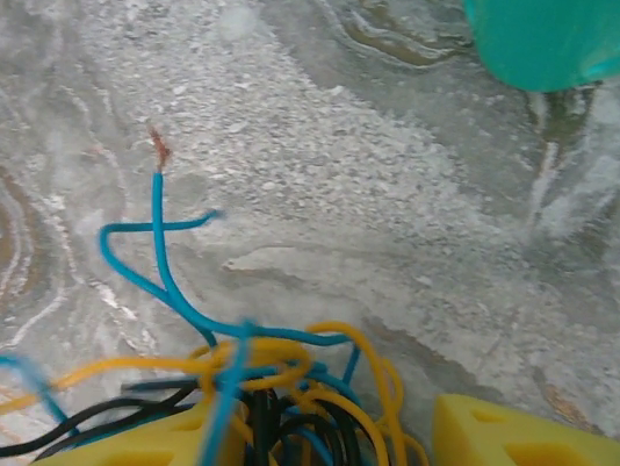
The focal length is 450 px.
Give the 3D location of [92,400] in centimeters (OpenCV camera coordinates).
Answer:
(-5.7, 4.4, 11.9)

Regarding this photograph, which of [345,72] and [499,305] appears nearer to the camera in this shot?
[499,305]

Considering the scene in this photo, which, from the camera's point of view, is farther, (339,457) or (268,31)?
(268,31)

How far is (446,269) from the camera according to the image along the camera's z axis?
4.34 inches

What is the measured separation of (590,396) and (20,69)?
187 millimetres

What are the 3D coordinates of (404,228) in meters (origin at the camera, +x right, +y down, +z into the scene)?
(0.024, -0.001, 0.115)

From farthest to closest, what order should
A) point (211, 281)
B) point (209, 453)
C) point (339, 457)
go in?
1. point (211, 281)
2. point (339, 457)
3. point (209, 453)

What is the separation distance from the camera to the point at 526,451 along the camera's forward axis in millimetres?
68

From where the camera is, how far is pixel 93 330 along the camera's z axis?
0.406 feet

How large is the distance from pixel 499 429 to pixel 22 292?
0.418 ft

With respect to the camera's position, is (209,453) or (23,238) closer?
(209,453)

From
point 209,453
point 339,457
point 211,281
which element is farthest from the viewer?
point 211,281

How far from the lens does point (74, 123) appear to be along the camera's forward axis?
0.463 feet

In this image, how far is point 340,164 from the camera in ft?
0.401

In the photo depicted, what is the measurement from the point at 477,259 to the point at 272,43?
8.5cm

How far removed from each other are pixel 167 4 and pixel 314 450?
0.453ft

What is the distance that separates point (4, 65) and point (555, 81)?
6.45 inches

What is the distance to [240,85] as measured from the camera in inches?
5.27

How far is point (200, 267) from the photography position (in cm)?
12.2

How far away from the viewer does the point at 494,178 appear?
114 mm

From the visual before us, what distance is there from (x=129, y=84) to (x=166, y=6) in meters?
0.028

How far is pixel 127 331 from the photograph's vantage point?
0.399 ft

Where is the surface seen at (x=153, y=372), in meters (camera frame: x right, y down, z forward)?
(-0.040, 0.036, 0.118)
